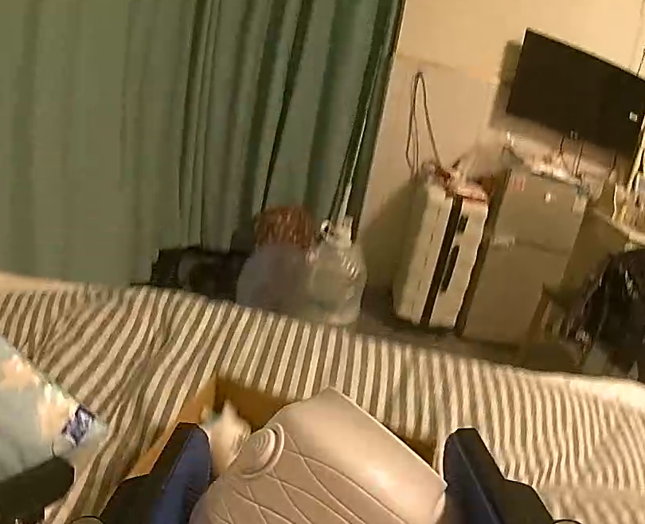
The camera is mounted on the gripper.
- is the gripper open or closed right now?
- open, with its jaws apart
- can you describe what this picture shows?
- a gripper's dark jaws are around a pale quilted-pattern object over an open cardboard box on a striped bed, with green curtains, big clear jugs, a white suitcase, a small fridge and a wall-mounted tv in the background.
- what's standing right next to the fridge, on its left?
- a white suitcase with a dark stripe is standing just left of the fridge.
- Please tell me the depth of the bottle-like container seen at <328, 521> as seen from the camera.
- 9 cm
